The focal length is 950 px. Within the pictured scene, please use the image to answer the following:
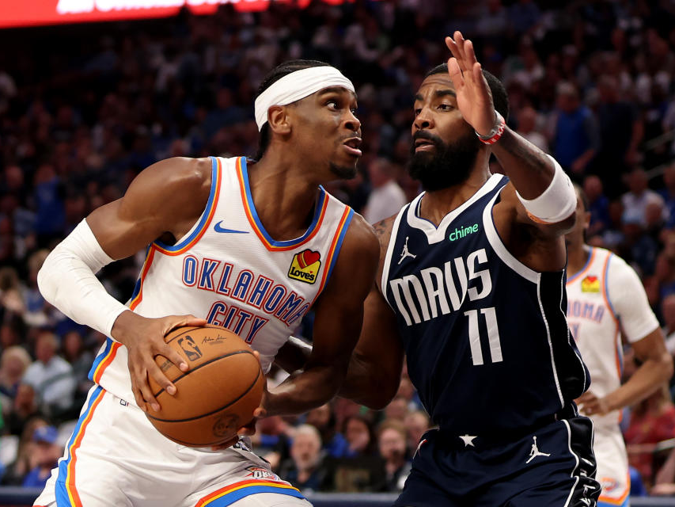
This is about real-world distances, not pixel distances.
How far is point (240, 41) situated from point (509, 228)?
12.9m

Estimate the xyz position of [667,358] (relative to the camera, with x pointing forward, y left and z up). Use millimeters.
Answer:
(5677, -1969, -626)

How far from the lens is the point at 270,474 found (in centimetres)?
354

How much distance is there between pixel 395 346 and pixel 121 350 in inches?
45.4

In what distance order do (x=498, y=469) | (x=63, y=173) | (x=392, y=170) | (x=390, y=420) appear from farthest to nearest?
(x=63, y=173) → (x=392, y=170) → (x=390, y=420) → (x=498, y=469)

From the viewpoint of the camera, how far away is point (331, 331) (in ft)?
12.2

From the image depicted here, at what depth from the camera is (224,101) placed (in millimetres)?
14537

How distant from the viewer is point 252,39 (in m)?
15.7

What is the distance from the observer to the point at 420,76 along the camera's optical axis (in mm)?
13286

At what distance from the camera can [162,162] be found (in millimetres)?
3614

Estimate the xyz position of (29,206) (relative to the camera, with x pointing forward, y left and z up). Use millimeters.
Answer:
(14374, 4685, 717)

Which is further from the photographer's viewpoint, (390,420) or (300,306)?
(390,420)

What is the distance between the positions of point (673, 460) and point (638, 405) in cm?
54

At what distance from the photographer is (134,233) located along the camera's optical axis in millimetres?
3477

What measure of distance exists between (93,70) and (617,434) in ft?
46.2

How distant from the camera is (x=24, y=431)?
9608 mm

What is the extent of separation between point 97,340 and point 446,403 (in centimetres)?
795

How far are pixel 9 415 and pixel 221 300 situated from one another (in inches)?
296

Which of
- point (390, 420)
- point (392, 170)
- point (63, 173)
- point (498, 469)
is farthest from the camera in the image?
point (63, 173)

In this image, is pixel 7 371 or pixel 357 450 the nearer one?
pixel 357 450

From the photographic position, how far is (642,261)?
9368mm

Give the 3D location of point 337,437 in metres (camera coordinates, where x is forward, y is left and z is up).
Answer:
(7.94, 0.00, -1.54)

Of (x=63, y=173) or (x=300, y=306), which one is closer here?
(x=300, y=306)
